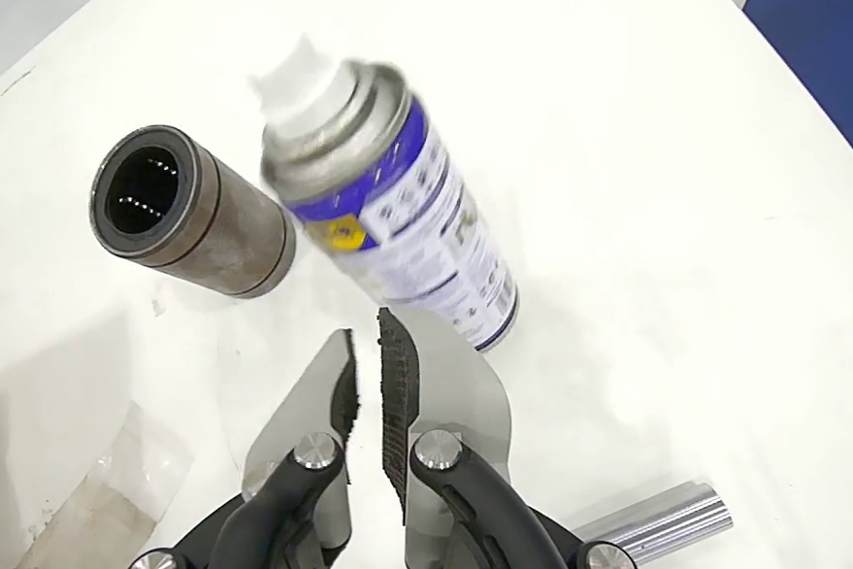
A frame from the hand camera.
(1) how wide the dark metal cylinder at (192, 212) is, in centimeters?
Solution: 4.8
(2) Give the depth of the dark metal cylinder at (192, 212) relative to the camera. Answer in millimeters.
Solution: 161
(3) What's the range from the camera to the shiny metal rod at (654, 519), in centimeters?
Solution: 16.0
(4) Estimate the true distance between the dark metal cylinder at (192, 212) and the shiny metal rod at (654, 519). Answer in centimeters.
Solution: 19.3
